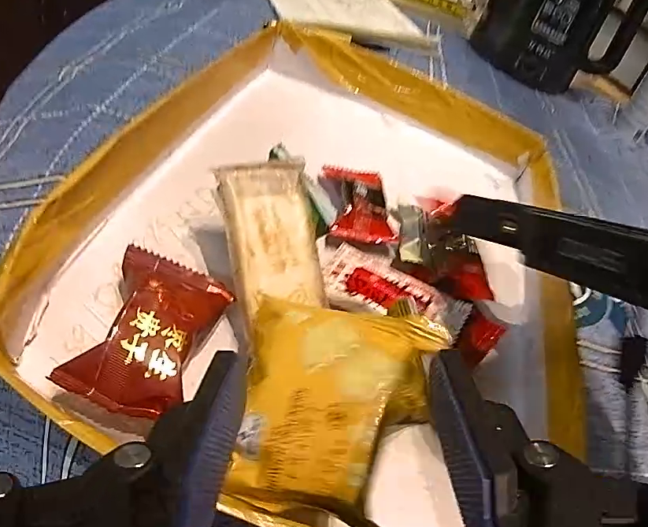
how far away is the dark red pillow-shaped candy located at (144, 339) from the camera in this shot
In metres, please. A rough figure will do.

Somewhere near 0.15 metres.

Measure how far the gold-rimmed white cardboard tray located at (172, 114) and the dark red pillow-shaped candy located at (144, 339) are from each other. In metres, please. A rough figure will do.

It comes to 0.14 metres.

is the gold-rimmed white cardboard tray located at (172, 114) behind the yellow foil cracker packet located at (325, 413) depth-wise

Yep

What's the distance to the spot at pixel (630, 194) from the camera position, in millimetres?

Depth: 447 millimetres.

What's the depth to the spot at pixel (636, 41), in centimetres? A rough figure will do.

Roughly 130 centimetres.

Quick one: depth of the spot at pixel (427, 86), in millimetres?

It's about 349 millimetres away.

